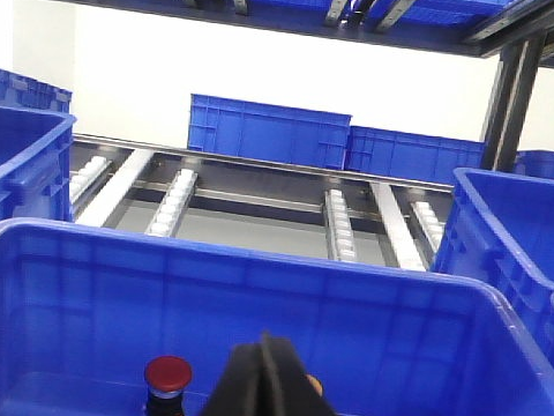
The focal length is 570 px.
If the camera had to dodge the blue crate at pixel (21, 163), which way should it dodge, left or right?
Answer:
right
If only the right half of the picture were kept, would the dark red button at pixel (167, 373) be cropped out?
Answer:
yes
